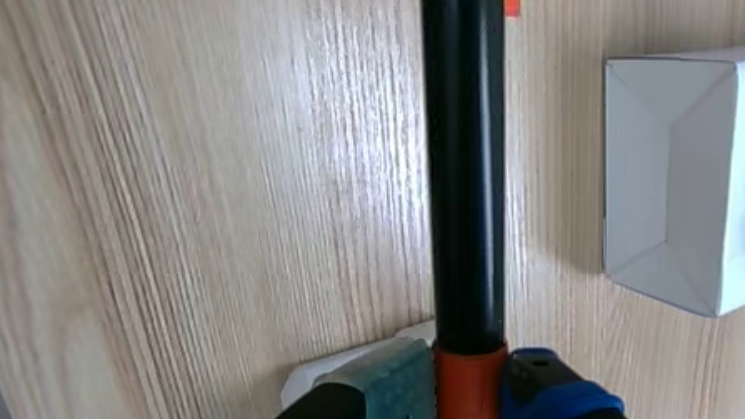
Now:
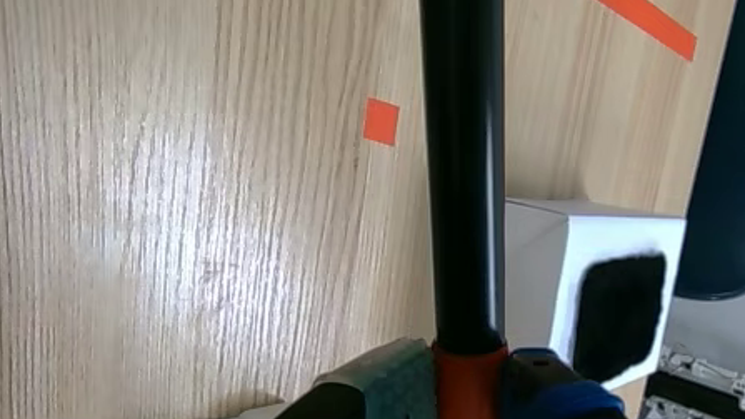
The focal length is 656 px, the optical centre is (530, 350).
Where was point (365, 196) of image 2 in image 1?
hidden
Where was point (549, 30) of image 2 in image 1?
out of view
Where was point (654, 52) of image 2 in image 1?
out of view
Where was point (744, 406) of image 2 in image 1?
out of view
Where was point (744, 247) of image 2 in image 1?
out of view
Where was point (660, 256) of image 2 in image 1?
out of view
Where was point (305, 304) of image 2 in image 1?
hidden
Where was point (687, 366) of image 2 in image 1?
out of view
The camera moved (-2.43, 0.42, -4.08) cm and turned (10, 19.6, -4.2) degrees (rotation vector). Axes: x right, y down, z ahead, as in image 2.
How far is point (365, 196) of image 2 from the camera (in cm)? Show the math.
Match in image 1: hidden, so can't triangulate
Estimated depth: about 31.8 cm
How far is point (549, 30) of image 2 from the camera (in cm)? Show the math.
Match in image 1: out of view, so can't triangulate
Estimated depth: about 38.8 cm
